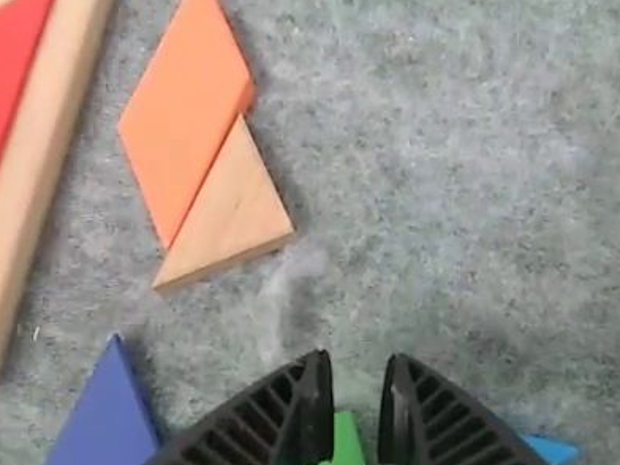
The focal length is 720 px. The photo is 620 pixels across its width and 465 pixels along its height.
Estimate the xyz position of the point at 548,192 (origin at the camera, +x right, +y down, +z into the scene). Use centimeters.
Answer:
(6.2, -1.1, 18.4)

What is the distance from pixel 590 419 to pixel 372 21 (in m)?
0.120

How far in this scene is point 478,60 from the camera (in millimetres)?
197

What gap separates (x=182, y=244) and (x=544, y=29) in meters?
0.116

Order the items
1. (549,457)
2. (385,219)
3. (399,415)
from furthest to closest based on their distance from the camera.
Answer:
(385,219)
(549,457)
(399,415)

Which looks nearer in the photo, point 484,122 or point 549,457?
point 549,457

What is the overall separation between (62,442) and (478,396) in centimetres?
9.5

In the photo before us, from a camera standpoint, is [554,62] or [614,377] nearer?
[614,377]

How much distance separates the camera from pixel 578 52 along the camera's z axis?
197 mm

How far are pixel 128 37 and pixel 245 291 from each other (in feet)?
0.260

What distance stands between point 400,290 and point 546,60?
0.077 m

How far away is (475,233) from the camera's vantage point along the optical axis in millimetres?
182

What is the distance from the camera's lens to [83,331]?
17.9 centimetres

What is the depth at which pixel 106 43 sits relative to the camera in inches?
7.97

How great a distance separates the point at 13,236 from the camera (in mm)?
183

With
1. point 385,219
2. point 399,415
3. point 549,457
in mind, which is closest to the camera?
point 399,415

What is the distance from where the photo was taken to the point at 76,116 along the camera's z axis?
0.644 ft

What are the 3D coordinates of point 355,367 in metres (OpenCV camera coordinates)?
(0.011, 0.033, 0.173)

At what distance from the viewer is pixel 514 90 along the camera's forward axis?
7.63 inches

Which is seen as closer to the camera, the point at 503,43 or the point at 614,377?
the point at 614,377

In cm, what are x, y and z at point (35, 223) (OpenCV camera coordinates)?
(-6.9, -0.2, 18.7)

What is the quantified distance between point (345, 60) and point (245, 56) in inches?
1.07

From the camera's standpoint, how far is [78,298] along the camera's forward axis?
18.1 centimetres
